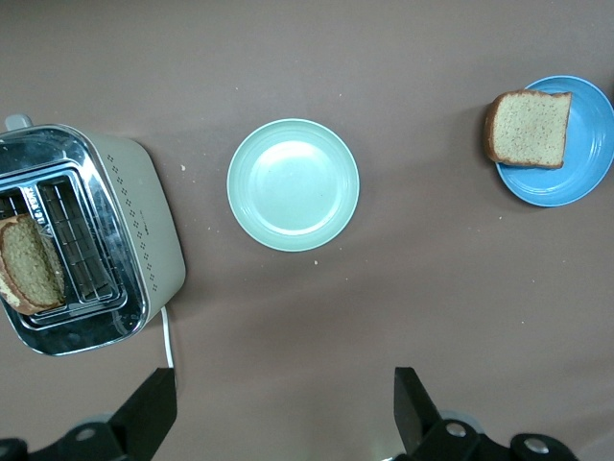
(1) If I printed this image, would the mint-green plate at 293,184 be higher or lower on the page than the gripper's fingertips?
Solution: Higher
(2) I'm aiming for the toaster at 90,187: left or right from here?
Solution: Left
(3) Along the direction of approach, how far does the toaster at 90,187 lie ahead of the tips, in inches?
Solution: 9.3 in
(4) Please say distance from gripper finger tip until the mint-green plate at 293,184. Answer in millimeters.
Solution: 437 mm
